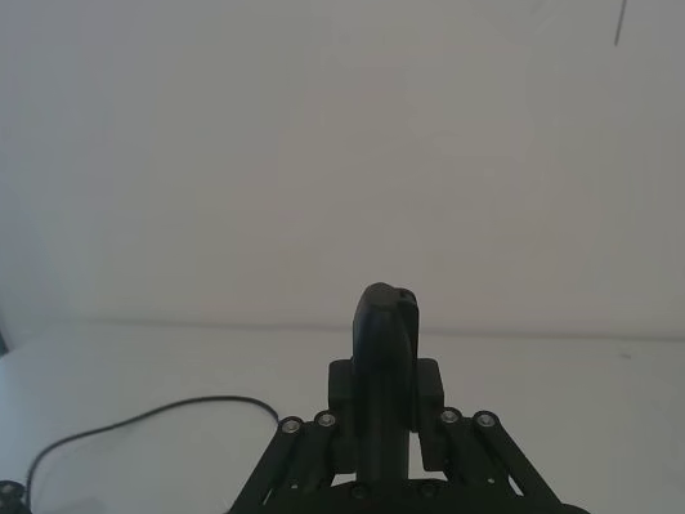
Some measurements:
Q1. closest to cam between the point at x=111, y=17 and the point at x=70, y=168? Reply in plain English.
A1. Should be the point at x=111, y=17.

Q2. Which is farther out, the point at x=44, y=419 or the point at x=227, y=349? Reply in plain English.
A2. Probably the point at x=227, y=349.

Q3. Compute the norm of the vector from the point at x=585, y=115 to the point at x=321, y=159. I need it in millimeters. Reply in plain English.
A3. They're about 301 mm apart.

Q4. Work out how far the point at x=5, y=50 is from the camera's viewpoint. I need it in millimeters. Reply in plain English.
A4. Maybe 674 mm.

Q5. Is the point at x=585, y=115 further back in the scene than the point at x=321, y=159? Yes or no?
A5. no

Q6. Could you work out the distance between the point at x=44, y=419 and the point at x=227, y=349 in millimeters? Reply in plain English.
A6. Straight line: 197 mm.

